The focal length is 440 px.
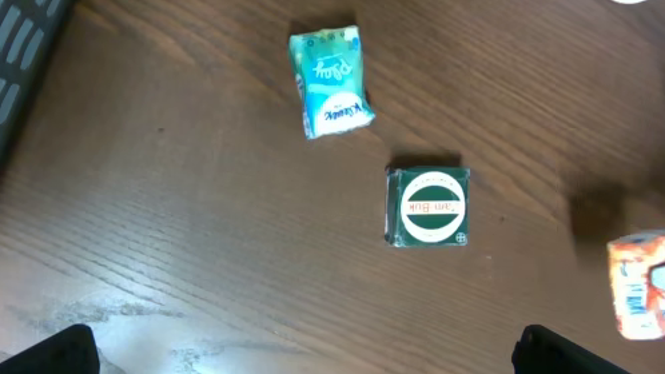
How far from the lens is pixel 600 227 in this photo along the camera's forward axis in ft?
1.376

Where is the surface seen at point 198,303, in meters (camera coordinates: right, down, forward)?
(-0.105, 0.092, 0.331)

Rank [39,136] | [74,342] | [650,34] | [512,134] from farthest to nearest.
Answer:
[650,34] → [512,134] → [39,136] → [74,342]

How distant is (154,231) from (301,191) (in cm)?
11.7

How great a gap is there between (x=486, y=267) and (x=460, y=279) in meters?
0.027

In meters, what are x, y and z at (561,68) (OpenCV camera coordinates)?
(0.204, -0.105, 0.403)

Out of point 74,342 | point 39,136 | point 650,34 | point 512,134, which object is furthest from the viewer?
point 650,34

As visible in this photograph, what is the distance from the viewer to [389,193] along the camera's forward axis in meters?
0.357

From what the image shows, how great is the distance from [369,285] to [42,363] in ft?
1.002

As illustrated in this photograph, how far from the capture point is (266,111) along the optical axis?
33.8 centimetres

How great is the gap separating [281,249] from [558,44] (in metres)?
0.305

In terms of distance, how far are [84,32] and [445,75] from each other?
0.284 metres

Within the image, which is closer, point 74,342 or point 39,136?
point 74,342

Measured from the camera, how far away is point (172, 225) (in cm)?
32.4

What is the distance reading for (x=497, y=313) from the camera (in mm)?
396

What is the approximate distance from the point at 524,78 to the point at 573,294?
0.205 metres

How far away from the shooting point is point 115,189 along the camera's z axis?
312 mm

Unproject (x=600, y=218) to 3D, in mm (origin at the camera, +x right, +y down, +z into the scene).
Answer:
(249, 30, 419)

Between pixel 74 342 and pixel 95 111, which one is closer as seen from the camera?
pixel 74 342

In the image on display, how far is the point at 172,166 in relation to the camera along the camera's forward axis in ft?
1.057

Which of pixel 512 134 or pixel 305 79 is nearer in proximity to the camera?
pixel 305 79

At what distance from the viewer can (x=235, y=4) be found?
12.98 inches

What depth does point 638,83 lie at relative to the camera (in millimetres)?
424
